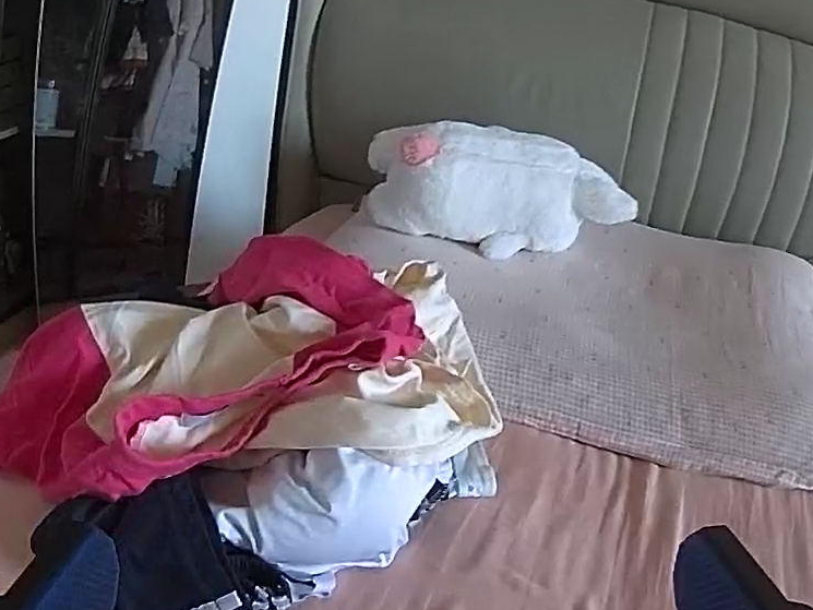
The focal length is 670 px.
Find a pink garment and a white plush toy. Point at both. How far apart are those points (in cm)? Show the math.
Pink garment: pixel (36, 433), depth ≈ 44.3 cm
White plush toy: pixel (503, 192), depth ≈ 76.8 cm
Offset across the image ≈ 45.7 cm
Depth offset = 76.8 - 44.3 = 32.5 cm
Straight-line distance = √(offset across the image² + depth offset²) = √(45.7² + 32.5²) = 56.1 cm
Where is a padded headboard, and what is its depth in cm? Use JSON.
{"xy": [788, 79], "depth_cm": 78.2}
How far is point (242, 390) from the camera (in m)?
0.42
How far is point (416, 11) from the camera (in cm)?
89.3
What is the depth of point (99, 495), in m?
0.38
